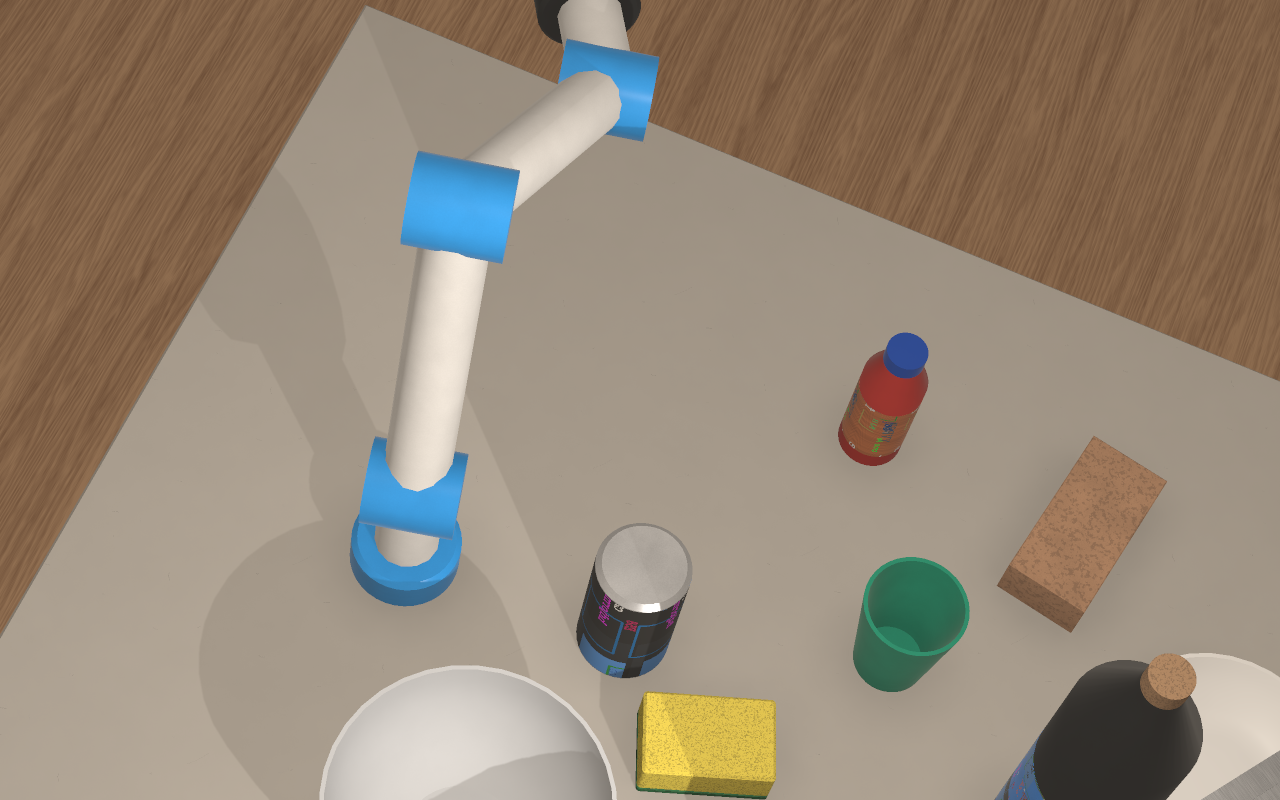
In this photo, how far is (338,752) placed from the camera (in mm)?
1805

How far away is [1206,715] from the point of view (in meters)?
1.971

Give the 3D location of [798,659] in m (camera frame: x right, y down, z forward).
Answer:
(0.113, 0.185, 1.956)

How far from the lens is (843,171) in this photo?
3.013 m

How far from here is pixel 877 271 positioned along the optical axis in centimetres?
212.1

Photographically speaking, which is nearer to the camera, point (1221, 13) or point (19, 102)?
point (19, 102)

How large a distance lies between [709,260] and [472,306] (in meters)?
0.406

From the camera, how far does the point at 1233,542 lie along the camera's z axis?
204.8 cm

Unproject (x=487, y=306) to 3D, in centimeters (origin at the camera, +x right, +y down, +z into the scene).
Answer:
(-11.4, -7.0, 206.0)

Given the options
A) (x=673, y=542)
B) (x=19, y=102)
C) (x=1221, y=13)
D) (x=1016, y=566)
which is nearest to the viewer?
(x=673, y=542)

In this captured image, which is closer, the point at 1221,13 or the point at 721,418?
the point at 721,418

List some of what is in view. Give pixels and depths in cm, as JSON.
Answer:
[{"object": "box", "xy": [1081, 534], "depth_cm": 199.1}, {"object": "bottle", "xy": [1116, 736], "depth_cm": 167.2}]

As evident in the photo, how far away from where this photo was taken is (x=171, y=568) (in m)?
1.925

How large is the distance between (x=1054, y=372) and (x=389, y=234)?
0.517 meters

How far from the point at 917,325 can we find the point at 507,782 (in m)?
0.495

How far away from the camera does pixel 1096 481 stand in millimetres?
2014

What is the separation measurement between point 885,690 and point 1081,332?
35.0cm

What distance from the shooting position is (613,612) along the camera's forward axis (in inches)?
72.49
